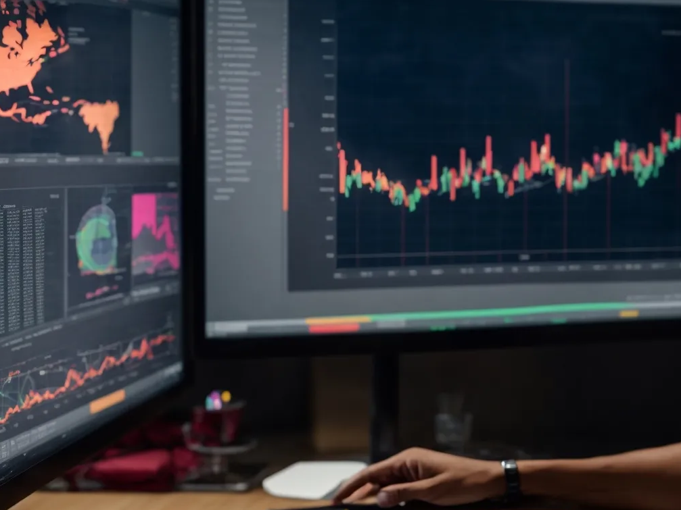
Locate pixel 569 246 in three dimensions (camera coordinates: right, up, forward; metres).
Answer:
(0.31, 0.01, 1.46)

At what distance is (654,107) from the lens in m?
1.47

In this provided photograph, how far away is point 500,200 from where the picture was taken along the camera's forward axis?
1436 mm

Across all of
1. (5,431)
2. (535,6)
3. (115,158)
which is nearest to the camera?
(5,431)

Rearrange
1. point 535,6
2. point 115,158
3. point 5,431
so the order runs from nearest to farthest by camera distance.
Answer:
point 5,431 < point 115,158 < point 535,6

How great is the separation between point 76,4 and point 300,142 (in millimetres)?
346

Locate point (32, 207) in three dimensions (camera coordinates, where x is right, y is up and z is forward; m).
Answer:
(-0.29, 0.04, 1.05)

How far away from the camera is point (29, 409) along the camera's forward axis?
1.05m

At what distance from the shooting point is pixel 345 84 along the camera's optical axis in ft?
4.55

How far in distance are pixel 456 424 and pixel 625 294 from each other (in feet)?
0.99

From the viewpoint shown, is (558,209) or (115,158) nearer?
(115,158)

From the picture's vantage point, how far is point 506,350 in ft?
5.55

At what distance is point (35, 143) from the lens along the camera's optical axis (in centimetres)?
107

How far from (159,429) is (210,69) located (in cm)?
50

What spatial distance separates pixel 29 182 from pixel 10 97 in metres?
0.08

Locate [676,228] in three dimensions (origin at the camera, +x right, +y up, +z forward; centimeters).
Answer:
(47, 4, 149)

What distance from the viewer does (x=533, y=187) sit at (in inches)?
57.0

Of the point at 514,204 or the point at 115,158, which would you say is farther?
the point at 514,204

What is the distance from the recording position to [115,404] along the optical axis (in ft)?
4.05

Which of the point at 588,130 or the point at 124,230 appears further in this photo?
the point at 588,130

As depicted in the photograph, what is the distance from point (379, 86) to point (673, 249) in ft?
1.54

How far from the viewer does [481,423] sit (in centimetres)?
168

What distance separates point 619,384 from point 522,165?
46 cm
